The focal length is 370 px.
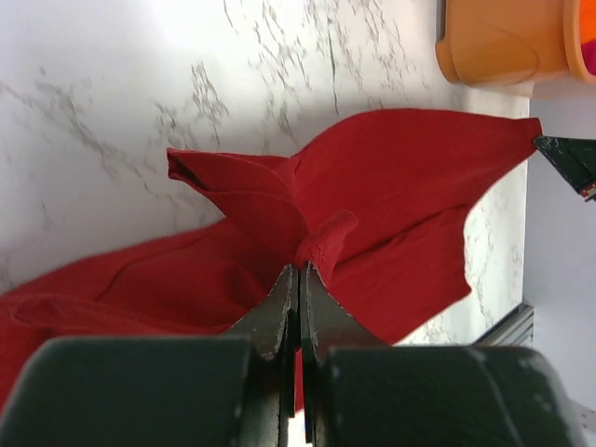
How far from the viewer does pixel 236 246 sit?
1.061 ft

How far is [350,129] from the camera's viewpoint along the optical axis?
1.311ft

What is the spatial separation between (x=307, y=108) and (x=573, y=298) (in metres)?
0.76

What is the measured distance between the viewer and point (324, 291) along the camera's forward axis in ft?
0.36

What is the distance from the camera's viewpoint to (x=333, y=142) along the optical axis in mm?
386

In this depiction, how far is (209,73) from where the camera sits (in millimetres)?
310

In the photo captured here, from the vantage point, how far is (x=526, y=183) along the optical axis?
0.75 m

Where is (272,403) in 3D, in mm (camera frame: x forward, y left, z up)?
(56, 5, -28)

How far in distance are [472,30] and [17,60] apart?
1.561 ft

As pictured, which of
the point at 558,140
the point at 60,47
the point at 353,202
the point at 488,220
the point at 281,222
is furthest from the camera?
the point at 488,220

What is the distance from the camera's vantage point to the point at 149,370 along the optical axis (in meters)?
0.03

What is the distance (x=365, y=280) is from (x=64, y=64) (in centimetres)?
35.7

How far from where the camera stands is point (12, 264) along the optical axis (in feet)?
0.80

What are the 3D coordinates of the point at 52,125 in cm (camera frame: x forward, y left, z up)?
(24.7, 17.2, 6.8)

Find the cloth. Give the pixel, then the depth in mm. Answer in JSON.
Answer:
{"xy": [372, 196], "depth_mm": 428}

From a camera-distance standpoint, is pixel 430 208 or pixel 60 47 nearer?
pixel 60 47

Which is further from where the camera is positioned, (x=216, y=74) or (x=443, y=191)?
(x=443, y=191)

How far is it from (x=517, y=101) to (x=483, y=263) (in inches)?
12.08
